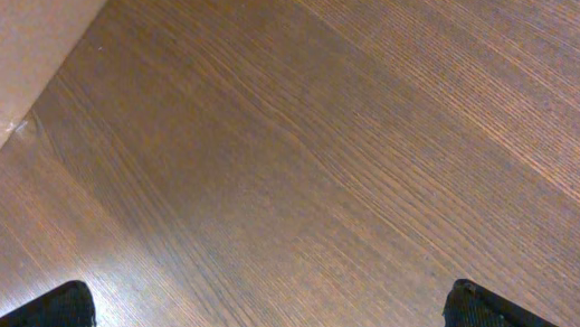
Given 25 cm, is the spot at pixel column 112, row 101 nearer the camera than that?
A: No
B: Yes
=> A
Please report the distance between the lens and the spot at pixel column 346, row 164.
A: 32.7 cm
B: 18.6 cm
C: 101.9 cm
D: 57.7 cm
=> A
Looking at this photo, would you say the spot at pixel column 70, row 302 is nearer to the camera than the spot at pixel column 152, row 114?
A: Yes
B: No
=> A
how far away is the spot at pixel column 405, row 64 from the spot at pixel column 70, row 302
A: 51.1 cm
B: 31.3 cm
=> B
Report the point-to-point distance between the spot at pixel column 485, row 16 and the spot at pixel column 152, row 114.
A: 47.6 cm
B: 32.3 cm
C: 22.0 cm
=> B
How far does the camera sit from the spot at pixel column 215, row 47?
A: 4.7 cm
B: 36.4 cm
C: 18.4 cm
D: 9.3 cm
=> B
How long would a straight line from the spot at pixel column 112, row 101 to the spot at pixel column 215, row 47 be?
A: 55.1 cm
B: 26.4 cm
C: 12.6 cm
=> C
